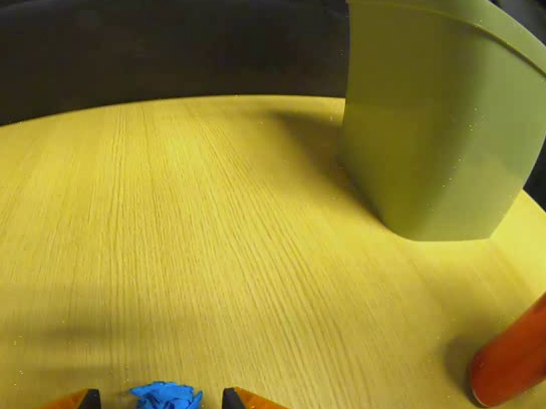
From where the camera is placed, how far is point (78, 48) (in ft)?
1.227

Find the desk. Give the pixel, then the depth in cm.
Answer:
[72,213], 25.8 cm

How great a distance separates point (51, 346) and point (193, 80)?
1.658 feet

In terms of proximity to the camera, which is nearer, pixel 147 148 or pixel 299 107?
pixel 147 148

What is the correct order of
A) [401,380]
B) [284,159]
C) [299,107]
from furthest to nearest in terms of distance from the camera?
1. [299,107]
2. [284,159]
3. [401,380]

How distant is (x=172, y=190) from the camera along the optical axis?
0.308m

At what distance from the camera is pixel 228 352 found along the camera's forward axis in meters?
0.176

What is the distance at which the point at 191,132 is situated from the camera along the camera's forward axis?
1.402 feet

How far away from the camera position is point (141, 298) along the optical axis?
196 mm

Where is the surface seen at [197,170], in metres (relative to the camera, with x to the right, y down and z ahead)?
(-0.081, -0.043, 0.346)

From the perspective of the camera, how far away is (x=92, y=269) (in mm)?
208

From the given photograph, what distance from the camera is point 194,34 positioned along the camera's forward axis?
44.2cm

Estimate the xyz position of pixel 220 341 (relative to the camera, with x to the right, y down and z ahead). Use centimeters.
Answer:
(-2.9, 9.6, 18.2)

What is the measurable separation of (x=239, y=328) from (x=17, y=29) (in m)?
0.518

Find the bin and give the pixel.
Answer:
(439, 111)

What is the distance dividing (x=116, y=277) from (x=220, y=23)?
1.517ft

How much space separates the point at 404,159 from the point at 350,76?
15.0 centimetres

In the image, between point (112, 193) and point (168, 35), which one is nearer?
point (112, 193)

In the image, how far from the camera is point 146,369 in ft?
0.503
